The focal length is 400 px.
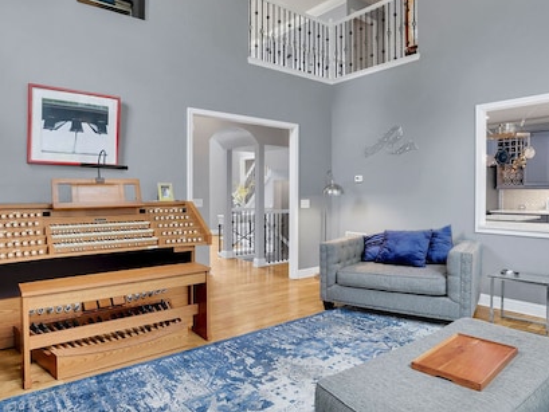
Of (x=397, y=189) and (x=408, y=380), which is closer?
(x=408, y=380)

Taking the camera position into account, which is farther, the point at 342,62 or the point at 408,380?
the point at 342,62

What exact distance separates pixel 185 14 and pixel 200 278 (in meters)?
2.71

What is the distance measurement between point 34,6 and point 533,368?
4.17m

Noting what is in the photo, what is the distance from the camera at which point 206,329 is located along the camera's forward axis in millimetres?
3306

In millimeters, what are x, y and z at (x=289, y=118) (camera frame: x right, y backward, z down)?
(200, -5168, -1123)

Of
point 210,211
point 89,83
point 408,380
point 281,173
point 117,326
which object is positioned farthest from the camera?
point 210,211

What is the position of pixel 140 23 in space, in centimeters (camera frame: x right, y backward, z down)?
(-126, -386, -173)

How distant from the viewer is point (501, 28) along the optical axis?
3.90 m

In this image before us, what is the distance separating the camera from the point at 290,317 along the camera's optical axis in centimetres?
385

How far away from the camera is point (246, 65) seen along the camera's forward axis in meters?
4.67

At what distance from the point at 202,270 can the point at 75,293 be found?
93 centimetres

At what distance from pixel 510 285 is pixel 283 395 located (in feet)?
9.19

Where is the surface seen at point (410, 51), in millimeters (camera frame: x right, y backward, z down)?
(1798, -5237, -2038)

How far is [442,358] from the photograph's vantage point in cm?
177

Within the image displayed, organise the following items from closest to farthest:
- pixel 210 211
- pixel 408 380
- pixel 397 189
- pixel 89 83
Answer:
pixel 408 380 → pixel 89 83 → pixel 397 189 → pixel 210 211

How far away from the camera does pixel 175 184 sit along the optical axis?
13.4 feet

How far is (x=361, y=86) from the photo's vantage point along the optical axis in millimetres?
5253

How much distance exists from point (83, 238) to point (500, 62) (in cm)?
411

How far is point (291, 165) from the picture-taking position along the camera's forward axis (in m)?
5.37

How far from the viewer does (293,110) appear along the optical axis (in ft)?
17.1

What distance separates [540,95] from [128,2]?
13.7ft
